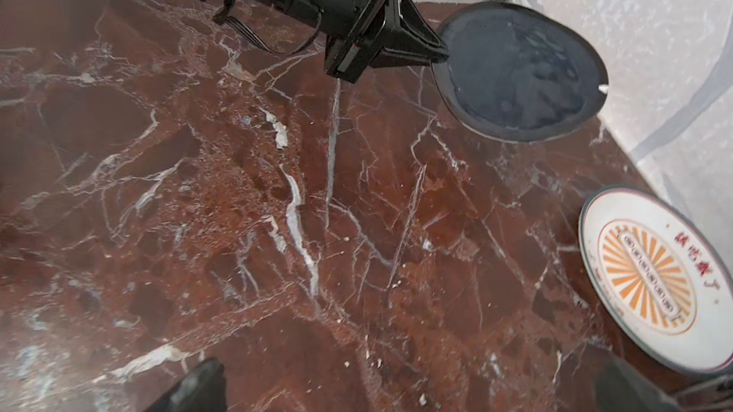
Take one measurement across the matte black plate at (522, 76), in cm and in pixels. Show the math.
True size ~ 14.5 cm
Edges: (448, 60), (605, 92)
Apparent size = sqrt((605 - 448)**2 + (92 - 60)**2) = 160 px
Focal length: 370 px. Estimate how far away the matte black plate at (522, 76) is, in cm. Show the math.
Depth = focal length * true size / apparent size = 370 * 14.5 / 160 = 33.5 cm
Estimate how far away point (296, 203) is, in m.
0.350
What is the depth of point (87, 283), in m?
0.268
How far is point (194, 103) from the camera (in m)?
0.376
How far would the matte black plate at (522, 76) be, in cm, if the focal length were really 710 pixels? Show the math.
Depth = focal length * true size / apparent size = 710 * 14.5 / 160 = 64.3 cm
